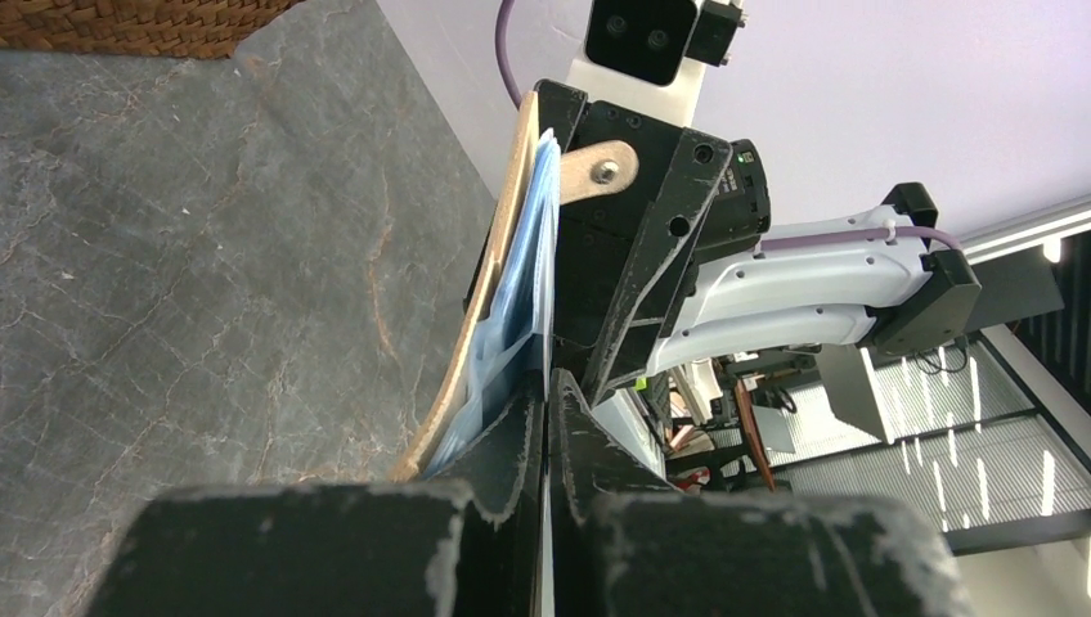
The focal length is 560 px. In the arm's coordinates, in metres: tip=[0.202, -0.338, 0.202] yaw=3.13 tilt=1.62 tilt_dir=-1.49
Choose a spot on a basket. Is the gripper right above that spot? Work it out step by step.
Basket: at (183, 28)
Spot straight below the gripper: (117, 534)
Offset right in the picture ≈ -0.112 m (measured in the arm's xy plane; from this camera angle, the point appears right of the landing spot)
Offset up in the picture ≈ 0.214 m
Picture right, in the arm's axes = (cos(yaw), sin(yaw)) = (cos(3.13), sin(3.13)) = (-1.000, 0.012)
Picture up, in the arm's axes = (-sin(yaw), cos(yaw)) = (-0.012, -1.000)
Move = offset right · picture right + offset up · picture up = -0.112 · (-1.000, 0.012) + 0.214 · (-0.012, -1.000) = (0.109, -0.215) m
New position = tip + move = (0.202, -0.338) + (0.109, -0.215) = (0.311, -0.553) m
Distance to move = √(0.109² + (-0.215)²) = 0.241 m
Lined up (within 0.02 m)? 0.241 ≥ 0.02, so no
